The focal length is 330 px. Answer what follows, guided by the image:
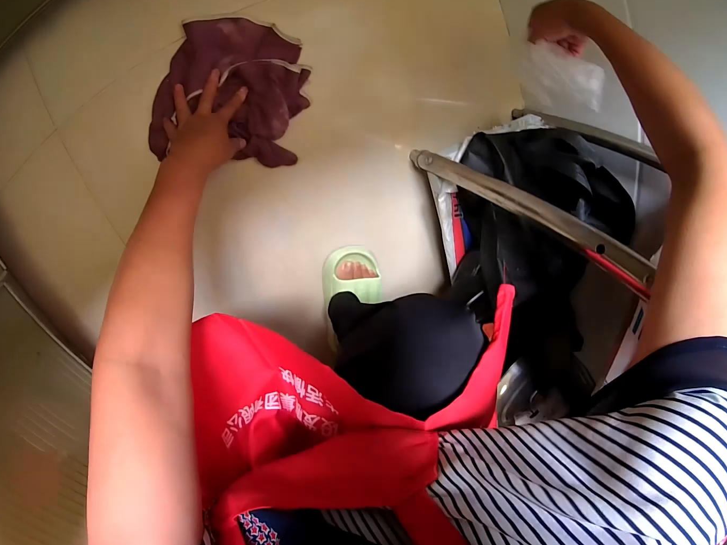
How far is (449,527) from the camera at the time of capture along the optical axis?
5.24 inches

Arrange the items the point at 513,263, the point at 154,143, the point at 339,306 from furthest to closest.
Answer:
the point at 339,306, the point at 513,263, the point at 154,143

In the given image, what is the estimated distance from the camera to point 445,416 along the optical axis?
0.223m

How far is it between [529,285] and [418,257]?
0.263 meters

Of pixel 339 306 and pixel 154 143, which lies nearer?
pixel 154 143

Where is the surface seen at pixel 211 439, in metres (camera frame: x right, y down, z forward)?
(-0.187, 0.206, 0.336)

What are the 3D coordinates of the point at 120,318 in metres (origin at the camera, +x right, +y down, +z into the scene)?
(-0.180, 0.033, 0.194)

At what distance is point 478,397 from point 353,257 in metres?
0.385

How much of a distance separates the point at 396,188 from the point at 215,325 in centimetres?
38.7

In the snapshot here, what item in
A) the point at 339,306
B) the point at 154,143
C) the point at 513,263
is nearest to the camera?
the point at 154,143

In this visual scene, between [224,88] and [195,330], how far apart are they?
1.069 feet

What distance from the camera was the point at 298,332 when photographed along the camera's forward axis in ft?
2.175

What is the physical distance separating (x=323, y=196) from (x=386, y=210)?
4.78 inches

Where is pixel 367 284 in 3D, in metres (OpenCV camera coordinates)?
(0.008, 0.021, 0.590)

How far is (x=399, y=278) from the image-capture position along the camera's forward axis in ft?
2.227

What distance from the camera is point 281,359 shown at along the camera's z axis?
0.386 metres

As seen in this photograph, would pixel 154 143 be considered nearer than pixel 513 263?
Yes

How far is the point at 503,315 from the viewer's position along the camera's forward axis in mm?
268

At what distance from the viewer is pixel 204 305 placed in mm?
554

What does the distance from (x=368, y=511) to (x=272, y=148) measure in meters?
0.453

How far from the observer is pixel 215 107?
0.378m

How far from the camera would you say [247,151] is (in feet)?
1.393
